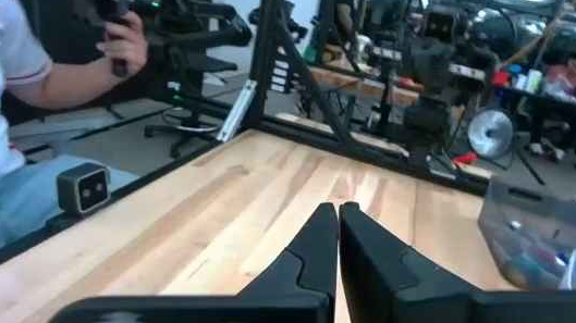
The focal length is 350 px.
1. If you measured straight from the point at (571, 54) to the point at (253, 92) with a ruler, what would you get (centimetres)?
Approximately 442 cm
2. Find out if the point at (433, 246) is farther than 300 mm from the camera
Yes
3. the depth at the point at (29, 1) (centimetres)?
Approximately 217 cm
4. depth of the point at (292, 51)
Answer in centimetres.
Approximately 72 cm
